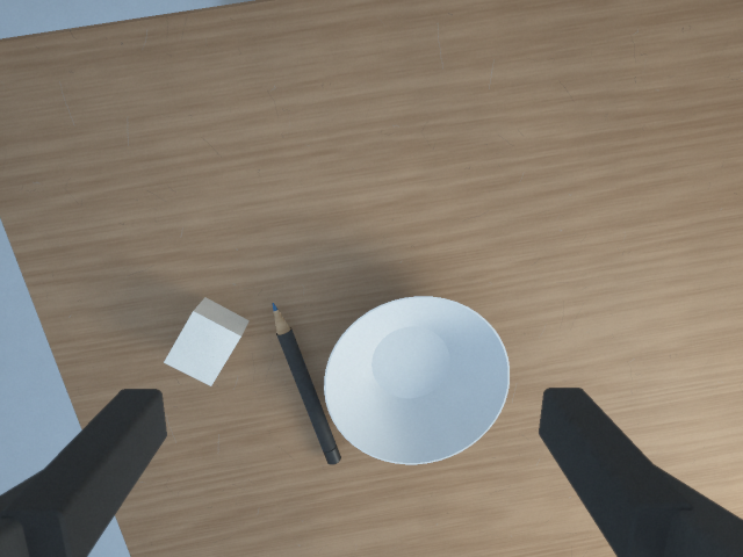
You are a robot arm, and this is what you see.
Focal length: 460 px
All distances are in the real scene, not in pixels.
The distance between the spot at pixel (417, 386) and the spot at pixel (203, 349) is 5.7 inches.
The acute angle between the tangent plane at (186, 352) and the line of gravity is 90 deg.
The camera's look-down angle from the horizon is 73 deg.
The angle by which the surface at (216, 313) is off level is 90 deg.
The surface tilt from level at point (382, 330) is 42 deg.
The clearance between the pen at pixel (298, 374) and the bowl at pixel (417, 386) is 1.0 inches.
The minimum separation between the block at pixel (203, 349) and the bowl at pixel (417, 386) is 2.2 inches.
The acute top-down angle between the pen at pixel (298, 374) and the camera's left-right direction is 73 deg.
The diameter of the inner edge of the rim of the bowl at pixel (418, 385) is 4.6 inches.
